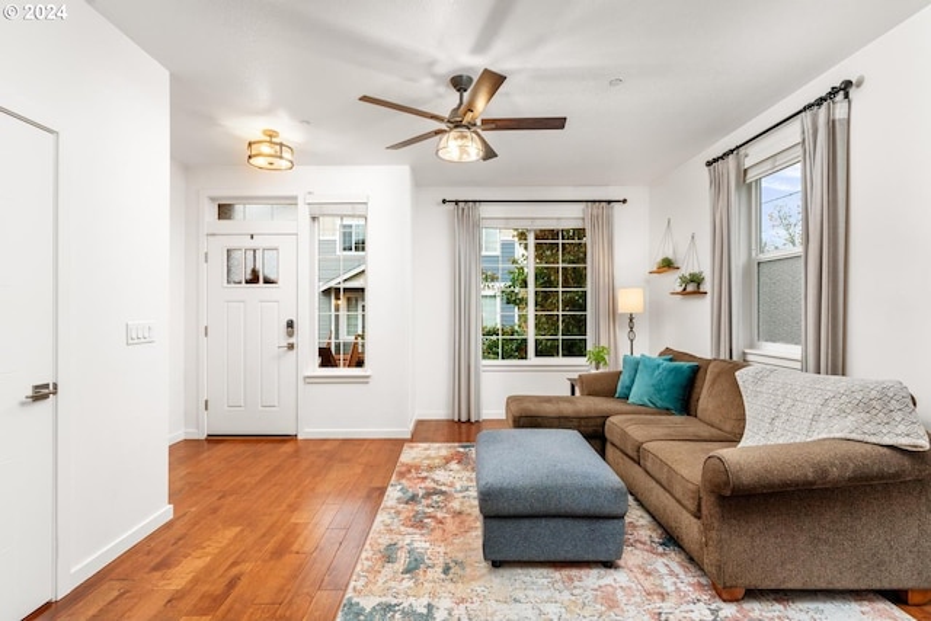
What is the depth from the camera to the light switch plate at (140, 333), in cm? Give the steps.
Opposite edges: (125, 333), (155, 333)
Real size parallel to the image plane ≈ 16.3 cm
Size in pixels = 155 - 125 = 30 px
Focal length ≈ 440 px
Distance = focal length * real size / size in pixels = 440 * 16.3 / 30 = 239.1 cm
